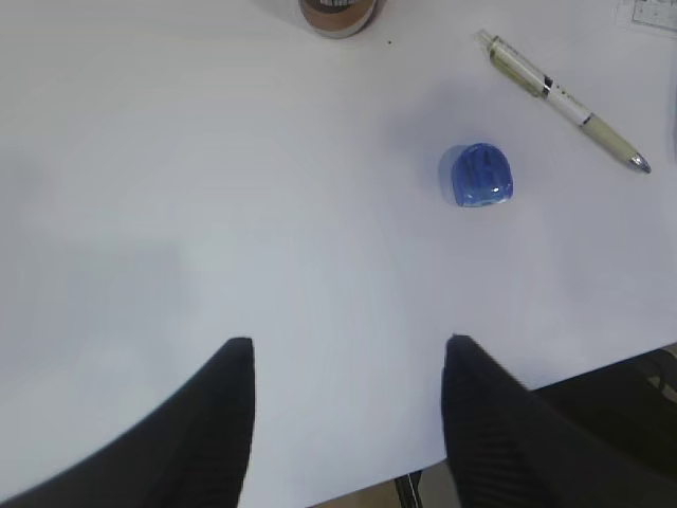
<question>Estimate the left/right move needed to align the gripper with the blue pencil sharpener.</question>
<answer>right 8.9 centimeters</answer>
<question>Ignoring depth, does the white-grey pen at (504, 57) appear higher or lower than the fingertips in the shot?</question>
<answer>higher</answer>
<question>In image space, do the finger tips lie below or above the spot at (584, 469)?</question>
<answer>above</answer>
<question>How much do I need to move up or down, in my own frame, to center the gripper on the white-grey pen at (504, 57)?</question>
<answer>up 5.9 centimeters</answer>
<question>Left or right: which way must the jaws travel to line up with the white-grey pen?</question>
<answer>right</answer>
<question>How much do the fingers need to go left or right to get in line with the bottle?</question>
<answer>left 0.7 centimeters</answer>
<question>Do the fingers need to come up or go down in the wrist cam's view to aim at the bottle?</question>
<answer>up</answer>
